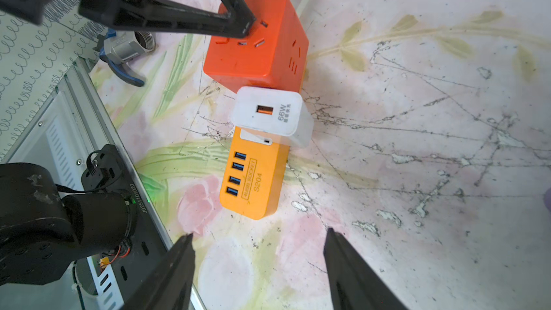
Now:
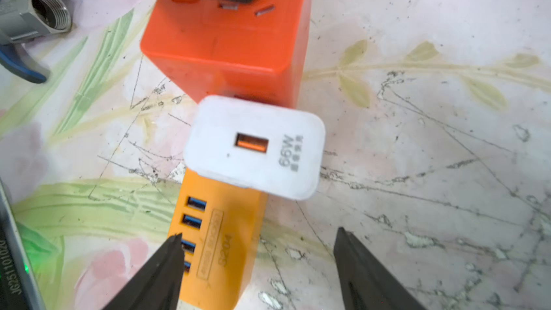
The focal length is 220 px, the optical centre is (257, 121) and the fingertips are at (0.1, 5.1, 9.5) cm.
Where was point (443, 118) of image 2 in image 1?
[421, 70]
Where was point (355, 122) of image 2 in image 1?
[354, 83]
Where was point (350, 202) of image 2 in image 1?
[351, 137]
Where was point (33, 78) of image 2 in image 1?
[138, 83]
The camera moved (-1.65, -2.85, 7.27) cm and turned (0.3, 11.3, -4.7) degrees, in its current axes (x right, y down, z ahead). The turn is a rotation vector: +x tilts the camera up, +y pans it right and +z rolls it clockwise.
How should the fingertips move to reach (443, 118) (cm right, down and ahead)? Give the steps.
Match in image 1: (421, 70)
Lens distortion: small
With the camera's turn undone = (421, 70) rotated by (-0.3, -11.3, 4.7) degrees = (364, 87)
Shift in x = 364 - 443 = -79 px
Pixels from centre = 364 - 257 = 107 px
Depth = (focal length * move right - pixels from centre * move ahead) / shift = (220 * (-1.65) - 107 * 7.27) / (-79) = (-363 - 777.89) / (-79) = -1140.89 / (-79) = 14.4 cm
Right of the camera = (x - centre x) * depth / focal length = (443 - 257) * 14.4 / 220 = 12.2 cm
Down from the camera = (y - centre y) * depth / focal length = (118 - 121) * 14.4 / 220 = -0.2 cm
From the fingertips = (right, down, depth) - fingertips = (12.2, -0.2, 14.4) - (0.1, 5.1, 9.5) = (12.1, -5.3, 4.9) cm
Between the fingers? no
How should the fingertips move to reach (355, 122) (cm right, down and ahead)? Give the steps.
Match in image 1: (354, 83)
Lens distortion: small
With the camera's turn undone = (354, 83) rotated by (-0.3, -11.3, 4.7) degrees = (308, 92)
Shift in x = 308 - 355 = -47 px
Pixels from centre = 308 - 257 = 51 px
Depth = (focal length * move right - pixels from centre * move ahead) / shift = (220 * (-1.65) - 51 * 7.27) / (-47) = (-363 - 370.77) / (-47) = -733.77 / (-47) = 15.6 cm
Right of the camera = (x - centre x) * depth / focal length = (355 - 257) * 15.6 / 220 = 6.9 cm
Down from the camera = (y - centre y) * depth / focal length = (122 - 121) * 15.6 / 220 = 0.1 cm
From the fingertips = (right, down, depth) - fingertips = (6.9, 0.1, 15.6) - (0.1, 5.1, 9.5) = (6.8, -5.0, 6.1) cm
Between the fingers? no
